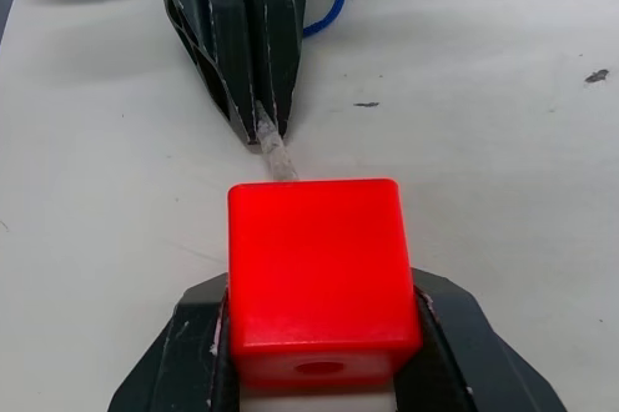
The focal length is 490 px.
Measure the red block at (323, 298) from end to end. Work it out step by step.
True size ≈ 3.8 cm
Opposite edges: (317, 180), (328, 387)
Apparent size = √((328 − 317)² + (387 − 180)²) = 207 px
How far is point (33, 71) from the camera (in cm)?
13.9
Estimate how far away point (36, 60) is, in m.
0.141
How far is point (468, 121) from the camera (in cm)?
12.2
